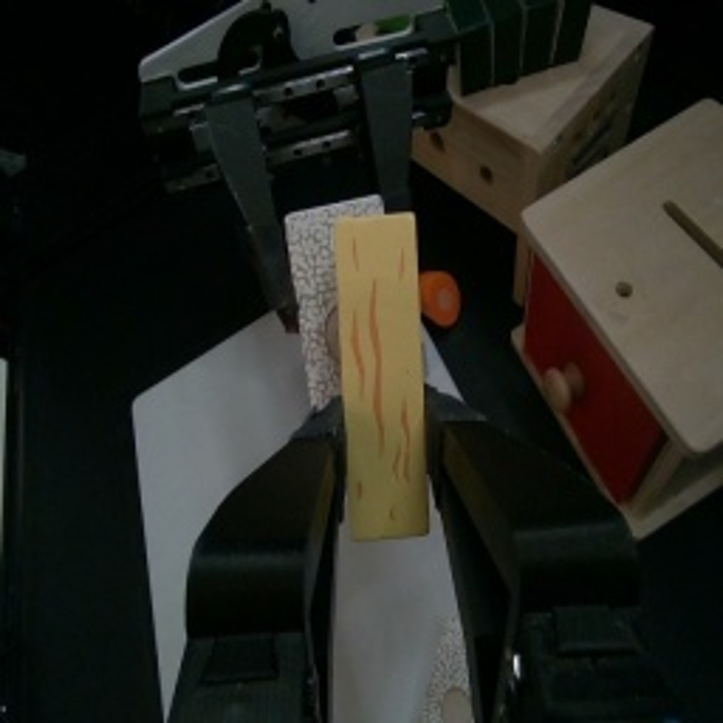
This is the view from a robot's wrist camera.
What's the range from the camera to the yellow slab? Roughly 13.1 cm.
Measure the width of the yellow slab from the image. Roughly 2.3 cm.
